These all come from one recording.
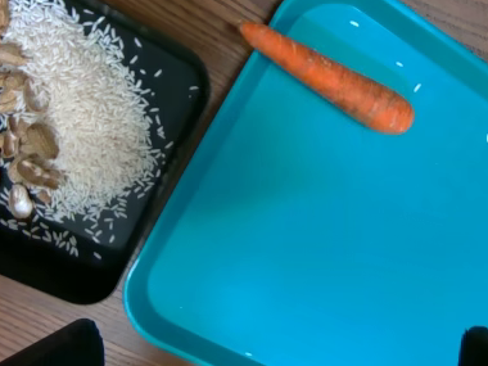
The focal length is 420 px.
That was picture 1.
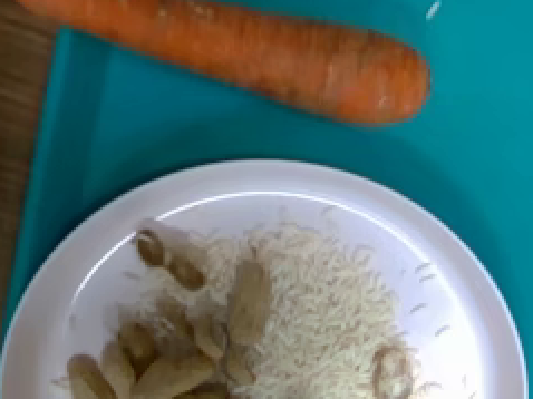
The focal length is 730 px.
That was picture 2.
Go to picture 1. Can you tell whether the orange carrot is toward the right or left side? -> Right.
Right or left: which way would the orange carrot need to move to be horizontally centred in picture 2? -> Left.
